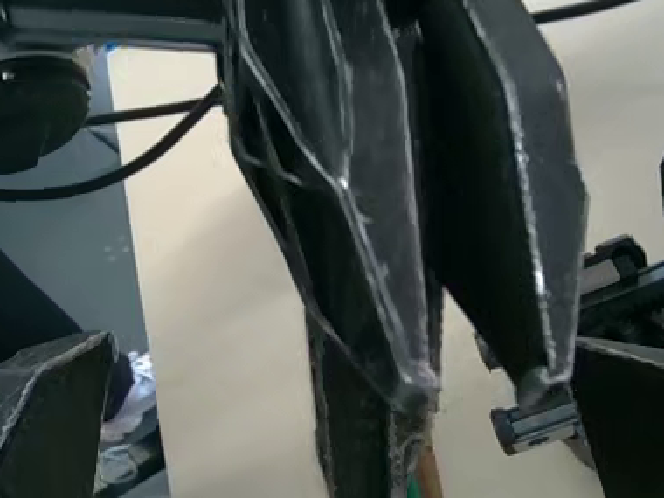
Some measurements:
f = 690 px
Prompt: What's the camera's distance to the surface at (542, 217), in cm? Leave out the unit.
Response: 7.2

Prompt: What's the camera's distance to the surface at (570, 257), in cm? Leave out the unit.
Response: 7.3

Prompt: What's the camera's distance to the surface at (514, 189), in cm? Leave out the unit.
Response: 7.3

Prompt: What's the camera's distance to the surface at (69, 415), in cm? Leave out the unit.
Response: 8.1

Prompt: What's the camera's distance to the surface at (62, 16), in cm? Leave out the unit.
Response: 15.0

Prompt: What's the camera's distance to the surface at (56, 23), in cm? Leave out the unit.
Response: 15.2

